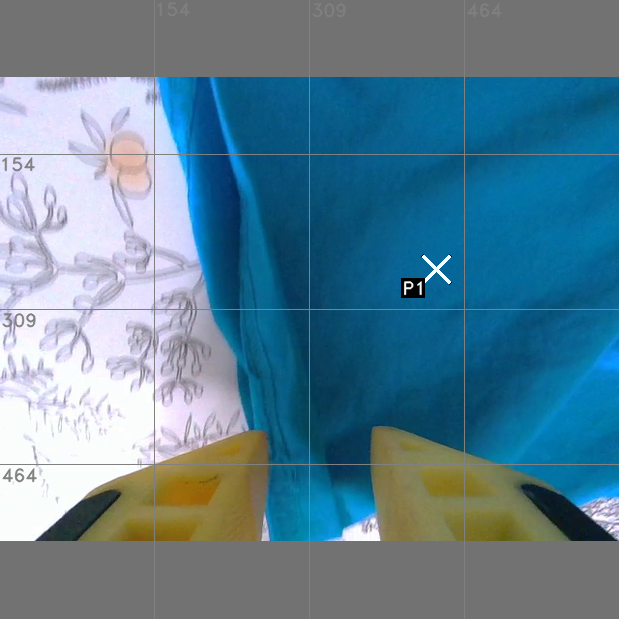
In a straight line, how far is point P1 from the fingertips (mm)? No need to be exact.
65
